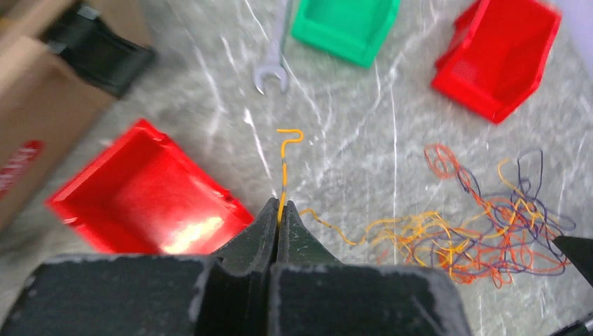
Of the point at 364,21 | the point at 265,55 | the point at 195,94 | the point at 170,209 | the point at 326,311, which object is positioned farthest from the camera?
the point at 364,21

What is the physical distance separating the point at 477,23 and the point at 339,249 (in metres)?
0.36

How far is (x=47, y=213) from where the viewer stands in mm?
346

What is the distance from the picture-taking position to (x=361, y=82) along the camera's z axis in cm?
44.8

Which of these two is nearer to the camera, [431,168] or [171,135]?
[171,135]

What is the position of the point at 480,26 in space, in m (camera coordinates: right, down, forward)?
(0.304, -0.236, 0.490)

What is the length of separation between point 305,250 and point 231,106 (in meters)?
0.35

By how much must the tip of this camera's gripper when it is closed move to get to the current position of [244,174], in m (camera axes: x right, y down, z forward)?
(-0.061, -0.011, 0.244)

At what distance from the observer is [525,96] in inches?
16.27

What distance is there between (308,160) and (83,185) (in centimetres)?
25.6

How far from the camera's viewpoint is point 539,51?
43.0cm

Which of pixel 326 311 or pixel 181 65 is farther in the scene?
pixel 181 65

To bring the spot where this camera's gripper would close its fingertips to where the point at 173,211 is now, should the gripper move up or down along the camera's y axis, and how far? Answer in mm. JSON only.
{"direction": "down", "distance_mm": 32}

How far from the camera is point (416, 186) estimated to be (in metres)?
0.43

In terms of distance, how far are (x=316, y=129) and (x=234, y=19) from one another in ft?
0.65

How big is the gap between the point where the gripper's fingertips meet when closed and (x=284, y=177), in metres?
0.25

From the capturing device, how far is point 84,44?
246 millimetres

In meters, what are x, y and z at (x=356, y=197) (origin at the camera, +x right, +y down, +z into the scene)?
(0.084, 0.038, 0.414)

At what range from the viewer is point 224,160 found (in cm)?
39.2

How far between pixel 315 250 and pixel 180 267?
0.06 m

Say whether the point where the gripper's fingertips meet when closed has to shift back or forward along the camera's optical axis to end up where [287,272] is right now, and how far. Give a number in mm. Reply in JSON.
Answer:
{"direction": "back", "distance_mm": 116}

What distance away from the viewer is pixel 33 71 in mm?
217

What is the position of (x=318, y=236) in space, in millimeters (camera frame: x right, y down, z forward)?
(30, 87, 395)

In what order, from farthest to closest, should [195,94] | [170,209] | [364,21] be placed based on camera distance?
[364,21] > [195,94] > [170,209]

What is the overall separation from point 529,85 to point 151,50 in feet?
1.55

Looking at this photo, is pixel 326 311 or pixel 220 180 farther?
pixel 220 180

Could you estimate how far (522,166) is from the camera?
46.9cm
